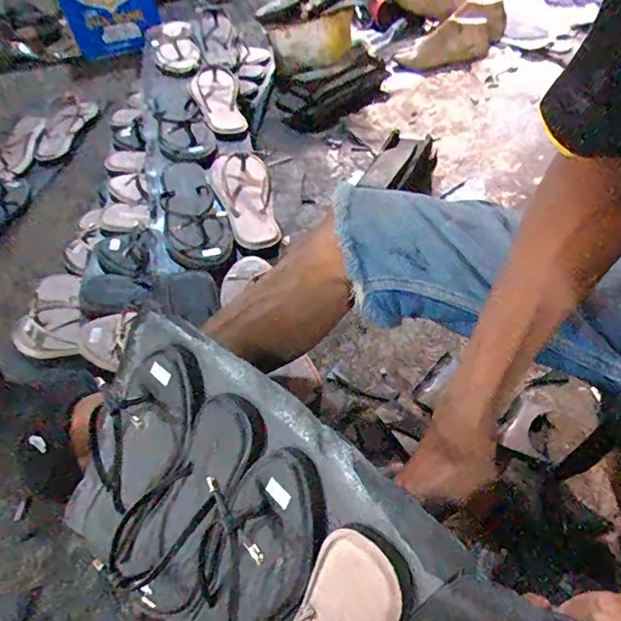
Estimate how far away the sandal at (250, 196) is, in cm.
74.4
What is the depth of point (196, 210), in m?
0.697
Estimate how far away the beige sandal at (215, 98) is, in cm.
88.5
